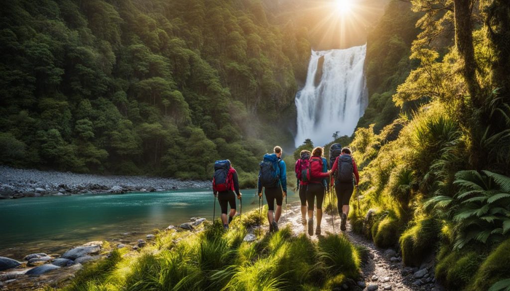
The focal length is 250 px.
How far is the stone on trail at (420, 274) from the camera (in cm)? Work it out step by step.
Endpoints: (413, 277), (427, 269)
Physical span ≈ 26.8 cm
Apparent span = √((427 - 413)² + (277 - 269)²) = 16 px
Depth = focal length × physical span / apparent span = 250 × 26.8 / 16 = 418.8 cm
